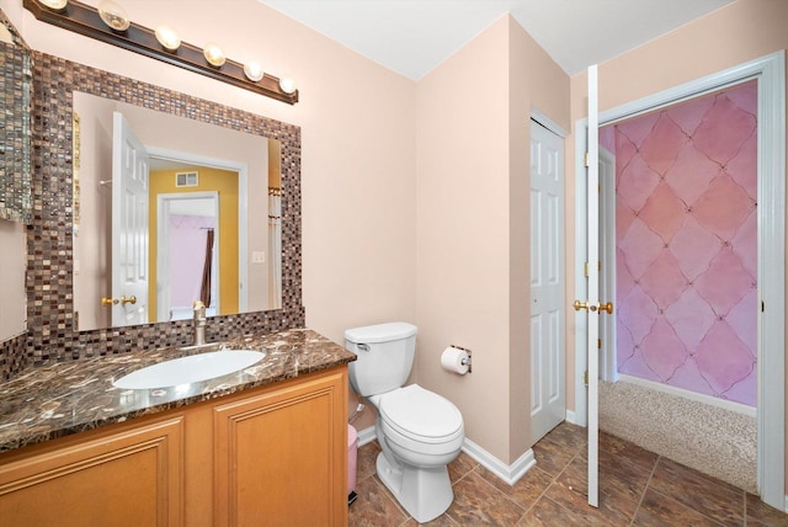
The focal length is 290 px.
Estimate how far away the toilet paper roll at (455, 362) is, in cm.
174.8
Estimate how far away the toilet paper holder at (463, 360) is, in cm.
175.5
